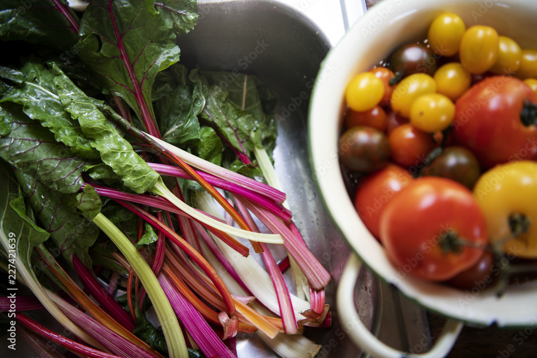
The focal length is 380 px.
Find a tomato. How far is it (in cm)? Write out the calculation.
Pixel: (433, 229)
Edges: (380, 235), (485, 223)
Size in the image = √((485 - 380)² + (235 - 223)²) = 106 px
Physical size ≈ 6.7 cm
Depth = focal length · physical size / size in the image = 380 · 6.7 / 106 = 24.0 cm
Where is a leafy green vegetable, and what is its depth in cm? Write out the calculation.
Pixel: (105, 136)
Edges: (53, 67), (147, 189)
Size in the image = √((147 - 53)² + (189 - 67)²) = 154 px
Physical size ≈ 14.3 cm
Depth = focal length · physical size / size in the image = 380 · 14.3 / 154 = 35.3 cm
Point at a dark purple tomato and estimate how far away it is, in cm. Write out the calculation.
Pixel: (455, 166)
Edges: (423, 168), (480, 169)
Size in the image = √((480 - 423)² + (169 - 168)²) = 57 px
Physical size ≈ 3.9 cm
Depth = focal length · physical size / size in the image = 380 · 3.9 / 57 = 26.0 cm
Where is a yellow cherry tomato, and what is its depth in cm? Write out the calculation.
Pixel: (479, 49)
Edges: (473, 73), (484, 26)
Size in the image = √((484 - 473)² + (73 - 26)²) = 48 px
Physical size ≈ 3.4 cm
Depth = focal length · physical size / size in the image = 380 · 3.4 / 48 = 26.9 cm
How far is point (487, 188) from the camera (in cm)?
25.2
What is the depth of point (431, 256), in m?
0.237
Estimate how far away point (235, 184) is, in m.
0.417
